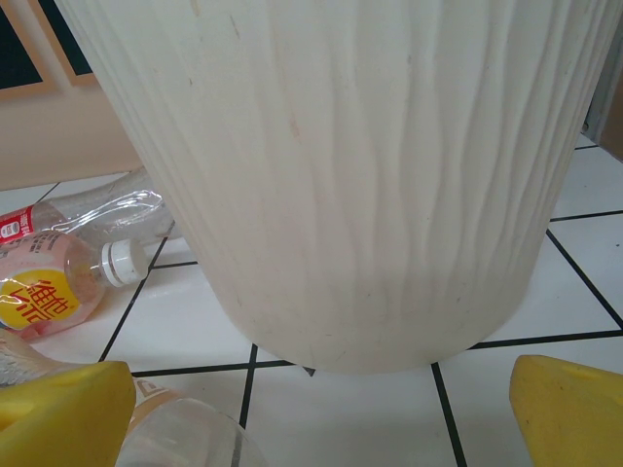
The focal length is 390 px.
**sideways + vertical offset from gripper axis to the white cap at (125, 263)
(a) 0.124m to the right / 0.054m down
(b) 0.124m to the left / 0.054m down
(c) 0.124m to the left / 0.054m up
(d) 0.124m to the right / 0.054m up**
b

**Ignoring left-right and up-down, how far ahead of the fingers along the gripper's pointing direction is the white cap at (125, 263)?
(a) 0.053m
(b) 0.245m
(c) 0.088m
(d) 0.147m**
d

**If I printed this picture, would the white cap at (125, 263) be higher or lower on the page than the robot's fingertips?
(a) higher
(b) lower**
a

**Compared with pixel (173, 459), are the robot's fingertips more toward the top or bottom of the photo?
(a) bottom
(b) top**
b

